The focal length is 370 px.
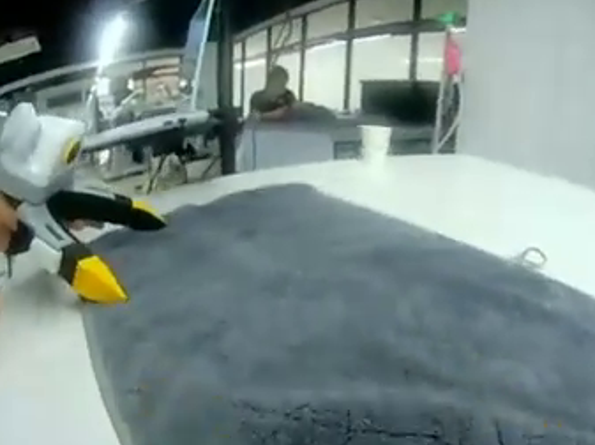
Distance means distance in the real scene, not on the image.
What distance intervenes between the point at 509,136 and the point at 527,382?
2854mm

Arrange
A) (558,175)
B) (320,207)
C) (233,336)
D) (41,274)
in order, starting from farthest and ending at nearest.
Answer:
(558,175), (320,207), (41,274), (233,336)

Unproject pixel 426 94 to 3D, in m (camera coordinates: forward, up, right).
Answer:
(3.447, 1.334, 1.206)

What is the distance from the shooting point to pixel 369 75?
4.314 metres

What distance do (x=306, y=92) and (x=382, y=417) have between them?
561.6 centimetres

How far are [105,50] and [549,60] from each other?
5409 mm

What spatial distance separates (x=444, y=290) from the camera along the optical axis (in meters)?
0.253

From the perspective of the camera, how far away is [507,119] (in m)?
2.465

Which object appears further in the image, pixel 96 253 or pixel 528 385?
pixel 96 253

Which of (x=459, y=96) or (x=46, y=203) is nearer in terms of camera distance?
(x=46, y=203)

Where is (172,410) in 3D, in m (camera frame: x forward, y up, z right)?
(0.158, -0.086, -0.064)

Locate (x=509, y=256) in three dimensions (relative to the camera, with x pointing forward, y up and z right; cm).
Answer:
(32.1, -2.6, 20.4)

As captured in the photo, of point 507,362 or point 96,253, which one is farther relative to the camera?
point 96,253

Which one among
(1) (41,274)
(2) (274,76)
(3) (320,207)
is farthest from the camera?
(2) (274,76)

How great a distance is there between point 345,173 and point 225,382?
58.3cm

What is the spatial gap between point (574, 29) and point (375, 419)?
2.978 meters

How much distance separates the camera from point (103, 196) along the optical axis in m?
0.382

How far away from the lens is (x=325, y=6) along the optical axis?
4.685 meters

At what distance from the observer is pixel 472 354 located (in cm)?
18.2

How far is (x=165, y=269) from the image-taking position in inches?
12.27

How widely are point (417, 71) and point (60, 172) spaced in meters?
4.050

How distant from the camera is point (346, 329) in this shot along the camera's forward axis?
0.214 m

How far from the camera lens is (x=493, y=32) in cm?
235.9
